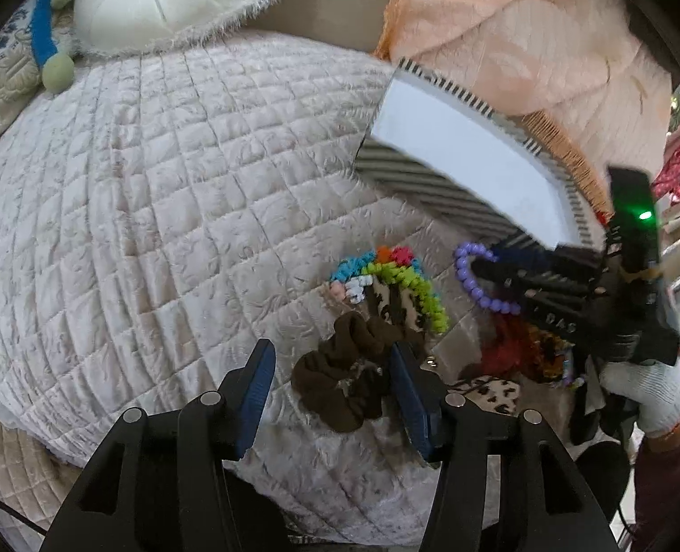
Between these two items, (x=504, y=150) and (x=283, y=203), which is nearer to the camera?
(x=283, y=203)

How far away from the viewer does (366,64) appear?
0.307m

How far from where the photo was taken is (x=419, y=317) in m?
0.154

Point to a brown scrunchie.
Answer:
[348, 383]

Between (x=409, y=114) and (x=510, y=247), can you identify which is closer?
(x=510, y=247)

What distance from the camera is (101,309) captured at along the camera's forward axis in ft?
0.369

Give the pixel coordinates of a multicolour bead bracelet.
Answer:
[392,275]

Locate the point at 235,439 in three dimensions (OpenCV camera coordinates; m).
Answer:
(-0.028, 0.045, 0.062)

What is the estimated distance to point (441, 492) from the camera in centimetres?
4.4

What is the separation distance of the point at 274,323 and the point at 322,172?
11.8 centimetres

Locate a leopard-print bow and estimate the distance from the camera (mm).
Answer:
[490,391], 138 mm

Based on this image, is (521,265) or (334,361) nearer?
(334,361)

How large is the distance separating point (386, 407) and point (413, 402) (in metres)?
0.066

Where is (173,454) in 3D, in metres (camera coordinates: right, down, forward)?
(-0.050, 0.054, 0.059)

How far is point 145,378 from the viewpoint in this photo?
0.364ft

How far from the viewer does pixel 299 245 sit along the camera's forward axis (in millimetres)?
165

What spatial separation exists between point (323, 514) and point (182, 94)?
35.4 centimetres

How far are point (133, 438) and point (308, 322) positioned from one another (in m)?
0.107

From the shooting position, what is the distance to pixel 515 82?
0.952 ft

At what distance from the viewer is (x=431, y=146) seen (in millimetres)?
249
